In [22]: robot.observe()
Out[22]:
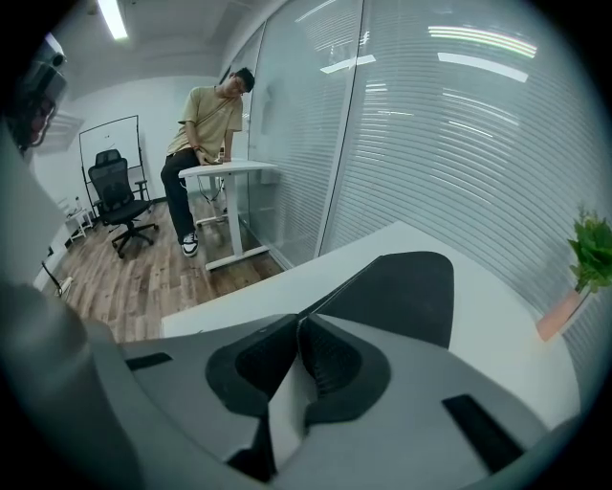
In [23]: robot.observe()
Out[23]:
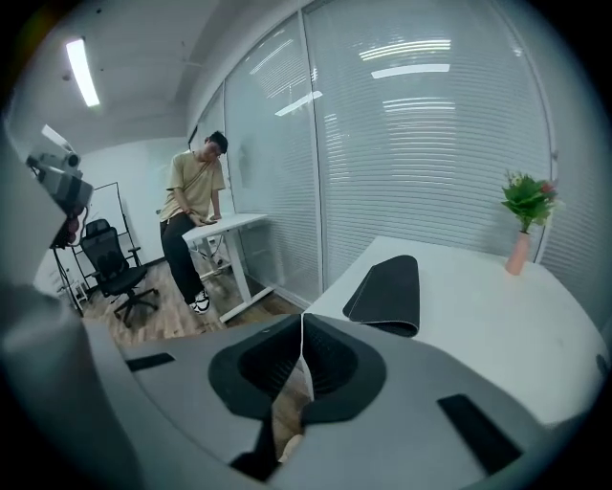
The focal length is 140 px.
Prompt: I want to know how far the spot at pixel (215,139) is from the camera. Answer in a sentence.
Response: The depth is 100.7cm.

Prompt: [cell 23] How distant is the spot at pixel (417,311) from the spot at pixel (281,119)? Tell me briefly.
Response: 118.3cm

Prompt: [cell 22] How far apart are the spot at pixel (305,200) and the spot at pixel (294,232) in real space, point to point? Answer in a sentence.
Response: It comes to 26.0cm.

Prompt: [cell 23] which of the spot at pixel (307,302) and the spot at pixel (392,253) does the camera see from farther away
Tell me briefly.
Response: Probably the spot at pixel (307,302).

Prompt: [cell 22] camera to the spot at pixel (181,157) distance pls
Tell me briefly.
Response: 74.0cm.

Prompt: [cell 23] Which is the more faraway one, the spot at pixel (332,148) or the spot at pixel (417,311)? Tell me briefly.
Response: The spot at pixel (332,148).

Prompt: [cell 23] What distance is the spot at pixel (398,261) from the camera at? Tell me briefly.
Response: Looks like 34.3cm.

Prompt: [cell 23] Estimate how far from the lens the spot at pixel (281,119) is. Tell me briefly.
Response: Roughly 80.1cm.

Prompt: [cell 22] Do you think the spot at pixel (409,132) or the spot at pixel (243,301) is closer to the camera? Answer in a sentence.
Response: The spot at pixel (243,301) is nearer.

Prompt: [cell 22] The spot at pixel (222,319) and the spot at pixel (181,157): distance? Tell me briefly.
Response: Straight line: 121.0cm.

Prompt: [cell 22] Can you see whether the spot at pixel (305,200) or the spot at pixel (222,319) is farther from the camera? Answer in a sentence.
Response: The spot at pixel (305,200) is more distant.

